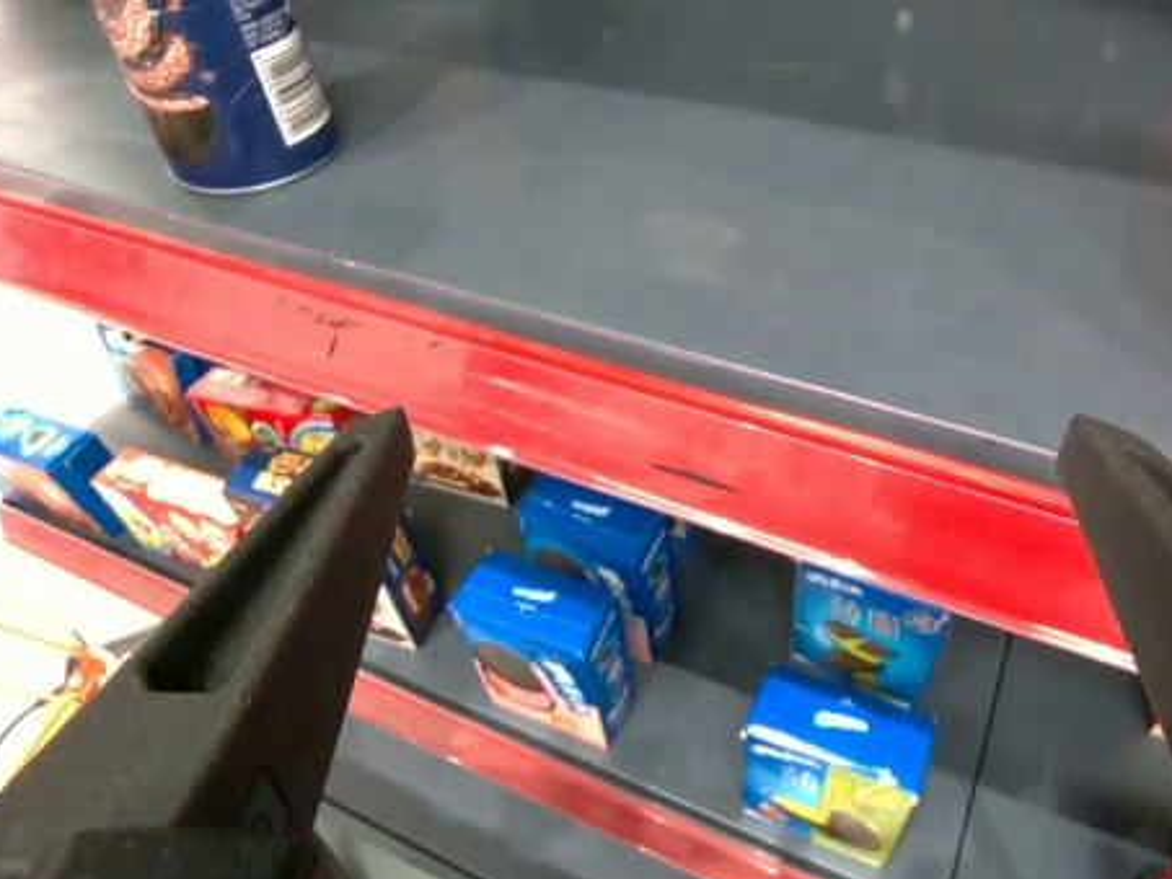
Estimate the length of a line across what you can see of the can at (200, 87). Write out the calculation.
Actual size ≈ 6.2 cm
Opposite edges: (142, 112), (304, 43)
Size in the image = √((304 - 142)² + (112 - 43)²) = 176 px
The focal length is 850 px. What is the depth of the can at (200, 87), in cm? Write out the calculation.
Distance from the camera = focal length × actual size / size in the image = 850 × 6.2 / 176 = 29.9 cm
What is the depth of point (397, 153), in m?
0.340
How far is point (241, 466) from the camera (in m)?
0.593
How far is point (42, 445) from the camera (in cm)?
68.3
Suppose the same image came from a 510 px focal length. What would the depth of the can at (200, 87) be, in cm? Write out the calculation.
Distance from the camera = focal length × actual size / size in the image = 510 × 6.2 / 176 = 18.0 cm
